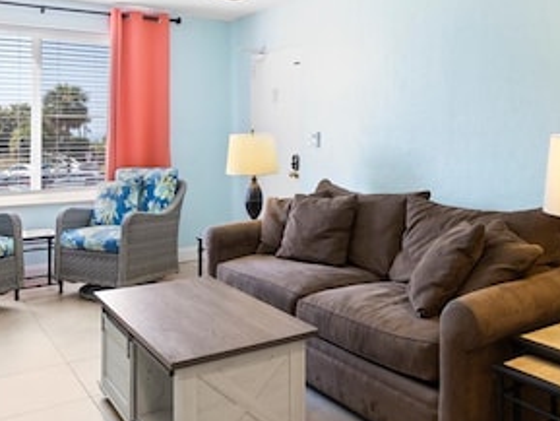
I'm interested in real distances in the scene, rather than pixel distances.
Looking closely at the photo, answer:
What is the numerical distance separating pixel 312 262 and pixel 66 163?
299 cm

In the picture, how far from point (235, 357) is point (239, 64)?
164 inches

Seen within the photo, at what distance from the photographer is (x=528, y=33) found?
3041 mm

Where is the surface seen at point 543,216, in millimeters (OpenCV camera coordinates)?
(1257, 22, 2734)

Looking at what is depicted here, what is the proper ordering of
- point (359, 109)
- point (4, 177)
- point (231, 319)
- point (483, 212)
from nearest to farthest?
point (231, 319) < point (483, 212) < point (359, 109) < point (4, 177)

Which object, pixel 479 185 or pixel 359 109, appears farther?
pixel 359 109

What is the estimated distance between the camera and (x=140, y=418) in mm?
2674

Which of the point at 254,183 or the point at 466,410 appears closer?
the point at 466,410

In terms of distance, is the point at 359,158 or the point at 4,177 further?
the point at 4,177

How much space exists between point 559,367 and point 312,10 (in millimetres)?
3575

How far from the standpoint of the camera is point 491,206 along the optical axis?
3343 millimetres

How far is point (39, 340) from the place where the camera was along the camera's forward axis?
152 inches

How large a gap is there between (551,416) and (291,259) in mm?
1945

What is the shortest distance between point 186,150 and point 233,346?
12.8 feet

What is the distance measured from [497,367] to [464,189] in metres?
1.58

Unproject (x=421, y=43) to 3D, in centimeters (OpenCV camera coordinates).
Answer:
(94, -110, 372)

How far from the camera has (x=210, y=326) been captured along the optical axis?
8.23 feet

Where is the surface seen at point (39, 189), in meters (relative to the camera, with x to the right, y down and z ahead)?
(-2.14, -0.22, 5.43)

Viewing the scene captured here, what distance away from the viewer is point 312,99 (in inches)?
191

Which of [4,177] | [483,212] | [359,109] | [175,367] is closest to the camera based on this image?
[175,367]

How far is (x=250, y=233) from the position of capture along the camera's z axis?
4.01 meters

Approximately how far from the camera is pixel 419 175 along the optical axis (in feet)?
12.6

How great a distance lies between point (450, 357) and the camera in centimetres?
218
